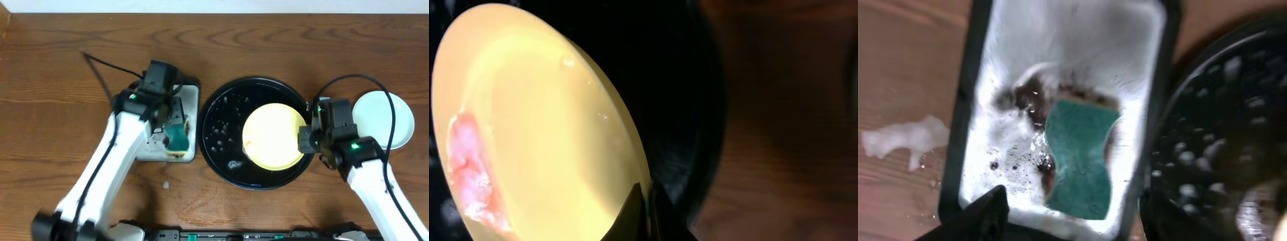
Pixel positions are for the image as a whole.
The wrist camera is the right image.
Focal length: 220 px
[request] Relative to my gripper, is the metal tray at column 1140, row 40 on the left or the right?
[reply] right
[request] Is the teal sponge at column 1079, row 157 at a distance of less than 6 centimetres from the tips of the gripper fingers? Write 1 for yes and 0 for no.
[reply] 0
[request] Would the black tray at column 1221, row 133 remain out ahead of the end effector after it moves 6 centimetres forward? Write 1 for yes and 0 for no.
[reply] 1
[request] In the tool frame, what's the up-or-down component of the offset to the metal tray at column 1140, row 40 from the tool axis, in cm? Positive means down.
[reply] -4.9
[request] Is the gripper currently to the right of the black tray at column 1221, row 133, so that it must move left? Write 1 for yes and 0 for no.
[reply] 0
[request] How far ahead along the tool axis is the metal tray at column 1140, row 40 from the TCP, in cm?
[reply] 16.6
